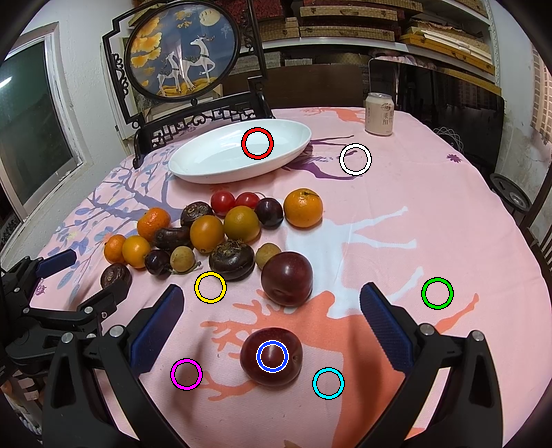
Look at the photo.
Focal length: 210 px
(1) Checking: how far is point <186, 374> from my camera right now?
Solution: 12 centimetres.
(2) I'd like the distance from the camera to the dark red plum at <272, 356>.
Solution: 10 centimetres.
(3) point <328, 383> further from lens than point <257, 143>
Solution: No.
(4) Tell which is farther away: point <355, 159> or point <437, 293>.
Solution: Point <355, 159>.
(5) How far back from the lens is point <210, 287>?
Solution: 18 centimetres.
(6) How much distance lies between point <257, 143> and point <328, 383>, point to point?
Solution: 40 centimetres.
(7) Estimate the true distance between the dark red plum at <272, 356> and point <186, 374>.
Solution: 7 centimetres.
